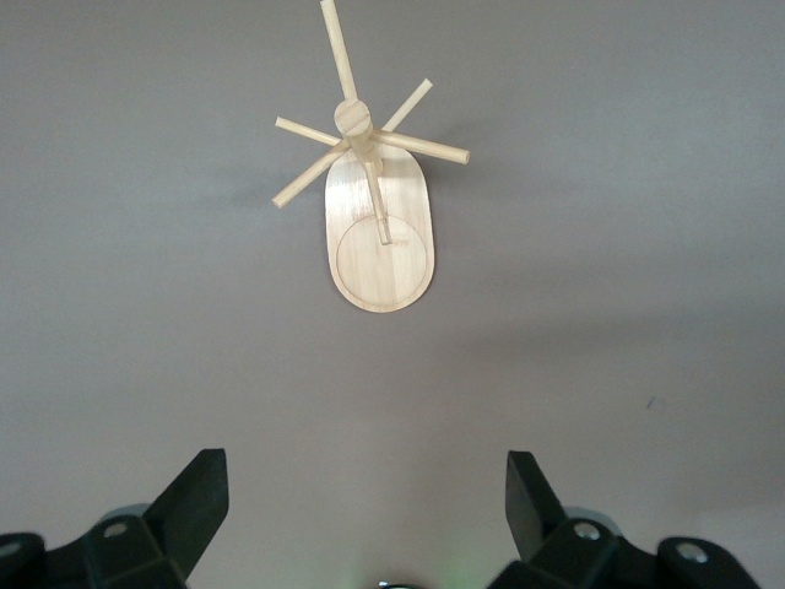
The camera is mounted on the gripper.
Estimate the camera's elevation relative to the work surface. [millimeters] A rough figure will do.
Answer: 633 millimetres.
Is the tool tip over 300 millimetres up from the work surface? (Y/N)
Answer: Y.
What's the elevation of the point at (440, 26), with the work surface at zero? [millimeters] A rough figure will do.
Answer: 0 millimetres.
